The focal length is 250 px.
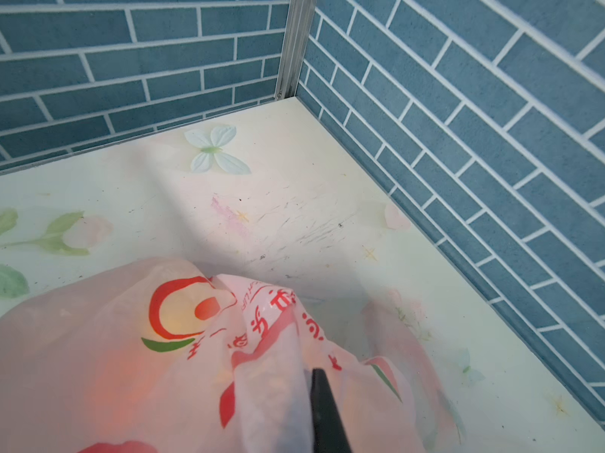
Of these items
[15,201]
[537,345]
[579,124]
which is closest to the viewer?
[579,124]

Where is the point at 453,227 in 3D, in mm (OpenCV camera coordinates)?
(261, 3, 436)

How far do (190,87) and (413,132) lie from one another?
375mm

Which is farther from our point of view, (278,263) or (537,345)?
(537,345)

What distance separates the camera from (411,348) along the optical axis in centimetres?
33.7

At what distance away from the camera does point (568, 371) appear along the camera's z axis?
38.3cm

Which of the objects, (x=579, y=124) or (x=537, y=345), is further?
(x=537, y=345)

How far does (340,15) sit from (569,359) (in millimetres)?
628

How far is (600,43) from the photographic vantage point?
24.7 cm

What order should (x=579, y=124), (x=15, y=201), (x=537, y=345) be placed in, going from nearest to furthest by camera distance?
(x=579, y=124) < (x=15, y=201) < (x=537, y=345)

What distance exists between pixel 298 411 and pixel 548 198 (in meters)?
0.413

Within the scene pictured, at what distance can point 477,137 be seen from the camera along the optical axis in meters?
0.356

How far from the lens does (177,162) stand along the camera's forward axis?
0.388 metres

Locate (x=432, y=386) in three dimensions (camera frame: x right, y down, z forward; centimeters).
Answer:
(16.8, 19.4, 31.7)

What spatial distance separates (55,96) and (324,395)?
461 millimetres

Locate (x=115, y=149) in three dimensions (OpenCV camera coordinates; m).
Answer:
(-0.263, -0.101, 0.371)

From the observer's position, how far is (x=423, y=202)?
460 millimetres

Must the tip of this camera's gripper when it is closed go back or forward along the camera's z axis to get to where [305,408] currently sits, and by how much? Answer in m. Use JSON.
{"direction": "back", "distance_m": 0.020}

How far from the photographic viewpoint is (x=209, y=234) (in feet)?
1.127

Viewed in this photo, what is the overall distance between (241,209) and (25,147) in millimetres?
298

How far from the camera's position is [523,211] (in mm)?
348

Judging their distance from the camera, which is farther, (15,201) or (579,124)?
(15,201)

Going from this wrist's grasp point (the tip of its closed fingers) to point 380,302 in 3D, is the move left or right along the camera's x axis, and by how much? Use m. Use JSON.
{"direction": "right", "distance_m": 0.111}

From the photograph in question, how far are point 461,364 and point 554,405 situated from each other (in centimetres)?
15.6

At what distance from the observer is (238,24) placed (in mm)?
411

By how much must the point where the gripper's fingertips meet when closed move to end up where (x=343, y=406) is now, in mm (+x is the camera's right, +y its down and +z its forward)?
(16, 17, 12)

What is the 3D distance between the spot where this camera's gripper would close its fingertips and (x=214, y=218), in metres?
0.299
